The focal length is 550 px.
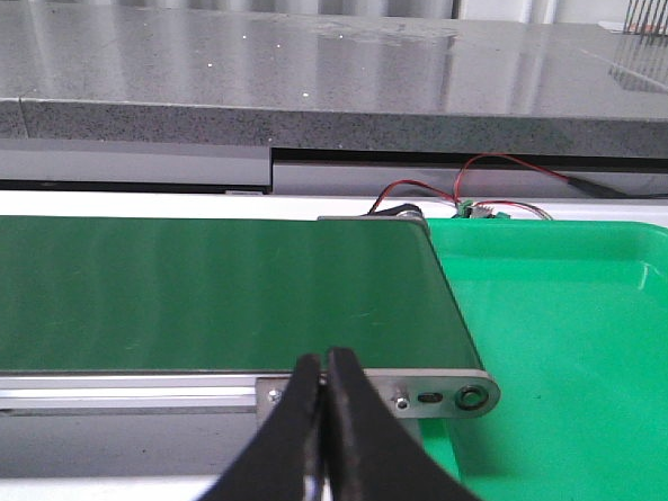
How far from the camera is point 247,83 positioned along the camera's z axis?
1.904ft

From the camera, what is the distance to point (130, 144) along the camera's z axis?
539mm

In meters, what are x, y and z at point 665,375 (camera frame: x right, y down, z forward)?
(0.211, 0.080, 0.364)

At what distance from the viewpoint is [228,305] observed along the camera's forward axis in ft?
0.977

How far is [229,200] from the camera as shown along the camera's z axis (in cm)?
55.2

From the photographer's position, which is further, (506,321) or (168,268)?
(506,321)

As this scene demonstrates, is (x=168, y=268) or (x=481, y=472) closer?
(x=481, y=472)

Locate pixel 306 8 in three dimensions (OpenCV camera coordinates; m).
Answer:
(-0.050, -0.446, 1.022)

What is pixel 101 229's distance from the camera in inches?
14.09

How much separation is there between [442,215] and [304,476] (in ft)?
1.613

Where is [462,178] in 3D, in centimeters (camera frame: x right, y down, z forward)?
(13.2, -7.4, 57.4)

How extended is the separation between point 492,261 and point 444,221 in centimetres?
5.3

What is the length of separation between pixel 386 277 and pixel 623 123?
347mm

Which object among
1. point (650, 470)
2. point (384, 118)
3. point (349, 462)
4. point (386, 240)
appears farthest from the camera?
point (384, 118)

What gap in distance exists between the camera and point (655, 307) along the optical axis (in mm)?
428

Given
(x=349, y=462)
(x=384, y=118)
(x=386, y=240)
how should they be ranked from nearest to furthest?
(x=349, y=462), (x=386, y=240), (x=384, y=118)

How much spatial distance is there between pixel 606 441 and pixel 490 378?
4.21 inches

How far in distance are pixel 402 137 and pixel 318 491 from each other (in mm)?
490

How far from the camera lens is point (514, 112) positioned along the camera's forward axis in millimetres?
538

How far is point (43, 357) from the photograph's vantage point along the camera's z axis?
257 mm

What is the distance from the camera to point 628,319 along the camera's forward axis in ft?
1.358

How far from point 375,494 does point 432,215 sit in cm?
49.2

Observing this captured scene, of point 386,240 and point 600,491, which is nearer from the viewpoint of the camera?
point 600,491
